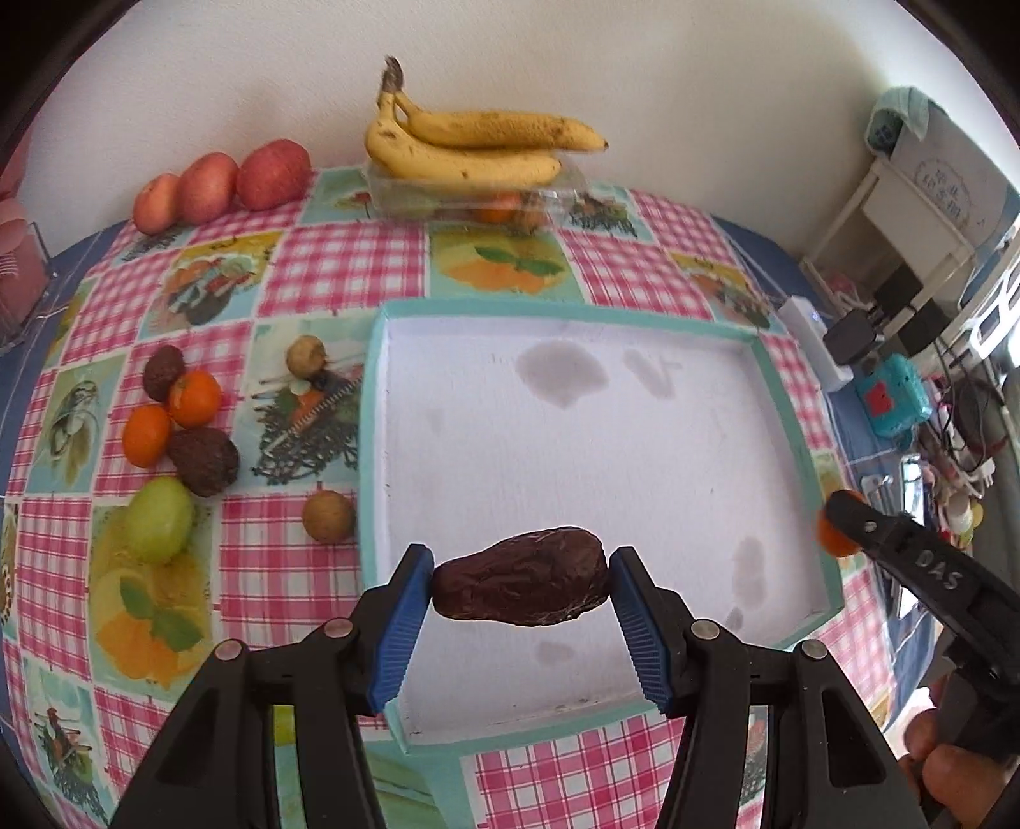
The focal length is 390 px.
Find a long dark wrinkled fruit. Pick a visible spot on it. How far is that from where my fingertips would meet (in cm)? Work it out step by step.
Where the fingertips would meet: pixel (515, 551), depth ≈ 13.1 cm
Long dark wrinkled fruit: pixel (543, 577), depth ≈ 9.6 cm
Forward = object depth - fingertip depth = 9.6 - 13.1 = -3.5 cm
Right of the fingertips ≈ 0.7 cm
Down from the fingertips ≈ -0.2 cm
Distance = √(forward² + right² + down²) = √((-3.5)² + 0.7² + (-0.2)²) = 3.6 cm
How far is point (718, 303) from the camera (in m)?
0.317
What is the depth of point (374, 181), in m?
0.228
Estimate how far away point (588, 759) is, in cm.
15.2
